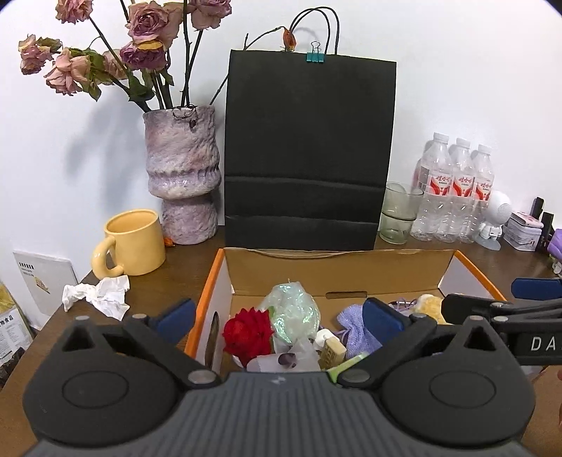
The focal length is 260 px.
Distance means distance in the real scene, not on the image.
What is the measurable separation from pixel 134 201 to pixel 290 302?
0.488 metres

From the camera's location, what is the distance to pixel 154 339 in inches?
2.95

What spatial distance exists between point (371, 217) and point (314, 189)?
10.6cm

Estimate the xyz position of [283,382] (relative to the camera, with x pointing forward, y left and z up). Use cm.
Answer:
(5.7, -0.1, -3.6)

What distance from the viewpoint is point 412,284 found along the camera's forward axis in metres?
0.339

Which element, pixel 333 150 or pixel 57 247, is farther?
pixel 57 247

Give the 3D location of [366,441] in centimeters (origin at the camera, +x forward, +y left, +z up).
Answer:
(3.7, -1.7, -4.0)

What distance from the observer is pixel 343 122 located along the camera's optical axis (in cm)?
35.5

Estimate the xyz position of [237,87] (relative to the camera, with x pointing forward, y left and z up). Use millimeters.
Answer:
(339, 62, 217)

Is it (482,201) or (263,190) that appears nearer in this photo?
(263,190)

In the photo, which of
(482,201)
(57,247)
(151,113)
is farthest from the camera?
(57,247)

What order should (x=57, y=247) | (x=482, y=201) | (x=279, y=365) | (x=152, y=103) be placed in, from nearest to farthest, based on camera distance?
(x=279, y=365), (x=152, y=103), (x=482, y=201), (x=57, y=247)

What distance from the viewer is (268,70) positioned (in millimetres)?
332

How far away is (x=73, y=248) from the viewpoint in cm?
62.0

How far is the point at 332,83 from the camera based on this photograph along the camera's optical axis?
0.335 meters

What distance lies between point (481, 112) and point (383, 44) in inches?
10.69

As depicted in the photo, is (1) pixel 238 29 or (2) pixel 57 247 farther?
(2) pixel 57 247

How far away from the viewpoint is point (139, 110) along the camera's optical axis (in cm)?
45.4

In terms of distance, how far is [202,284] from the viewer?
0.363m

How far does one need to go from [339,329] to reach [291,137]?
274 millimetres

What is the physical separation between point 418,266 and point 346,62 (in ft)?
1.026

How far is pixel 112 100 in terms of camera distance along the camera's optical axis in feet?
1.448

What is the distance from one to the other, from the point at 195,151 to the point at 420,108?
0.438 meters
